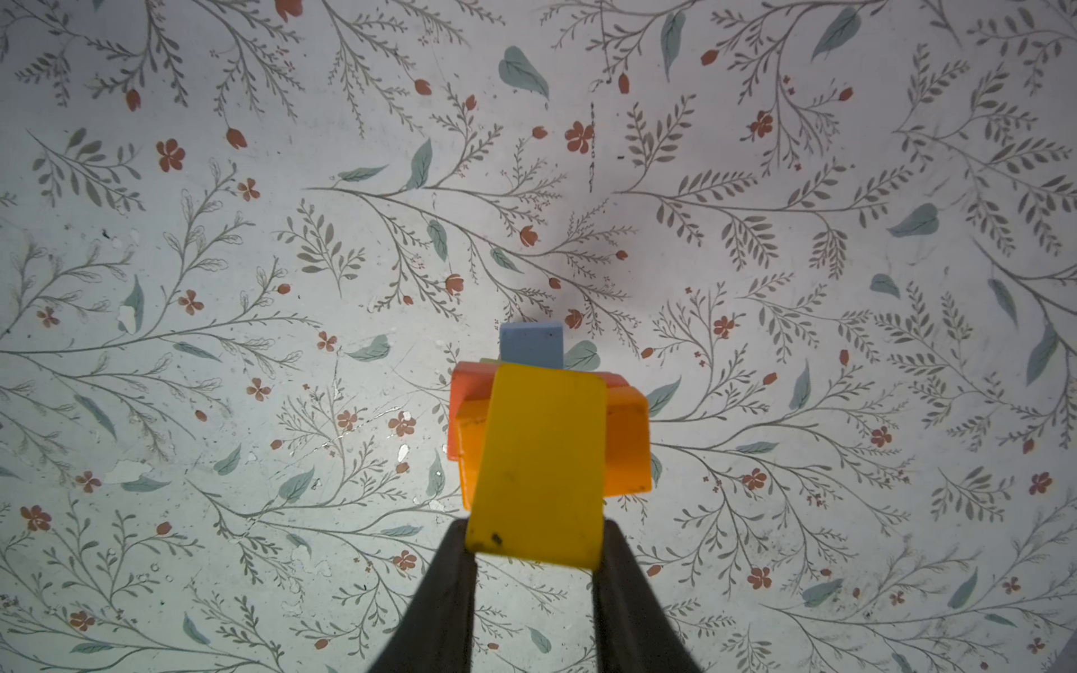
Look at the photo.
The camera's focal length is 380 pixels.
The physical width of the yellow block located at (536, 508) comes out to one inch.
